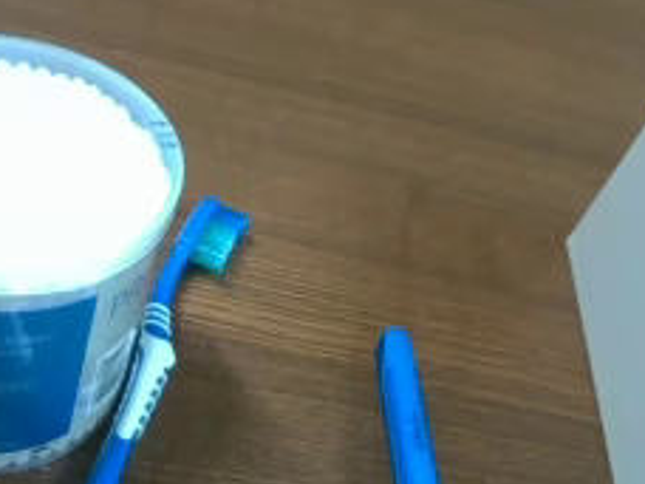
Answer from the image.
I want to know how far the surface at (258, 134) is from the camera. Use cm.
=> 37.2cm
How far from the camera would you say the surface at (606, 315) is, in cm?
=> 33.2cm
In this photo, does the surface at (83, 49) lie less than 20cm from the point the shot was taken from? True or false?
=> false
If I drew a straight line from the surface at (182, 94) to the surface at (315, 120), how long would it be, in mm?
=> 56mm
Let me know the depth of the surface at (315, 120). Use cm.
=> 39.0cm
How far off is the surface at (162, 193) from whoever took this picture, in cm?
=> 21.6cm
